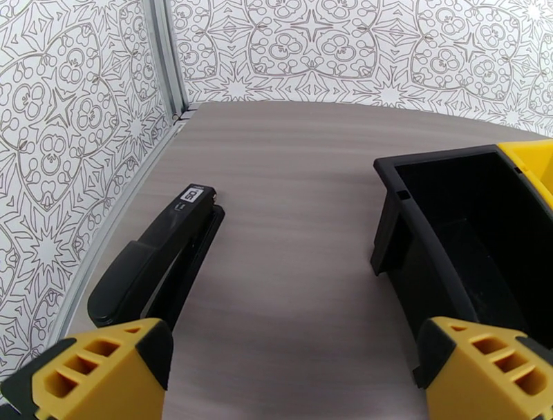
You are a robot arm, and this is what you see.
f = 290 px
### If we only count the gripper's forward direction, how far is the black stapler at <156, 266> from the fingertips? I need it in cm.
6.9 centimetres

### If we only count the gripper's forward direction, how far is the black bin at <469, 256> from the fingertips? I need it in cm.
10.4 centimetres

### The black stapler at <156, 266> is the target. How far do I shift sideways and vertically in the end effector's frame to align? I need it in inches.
Left: 3.2 inches and down: 1.0 inches

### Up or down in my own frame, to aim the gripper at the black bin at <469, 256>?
Down

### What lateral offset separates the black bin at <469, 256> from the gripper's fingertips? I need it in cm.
Right: 15.4 centimetres

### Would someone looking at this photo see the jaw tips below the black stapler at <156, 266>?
Yes

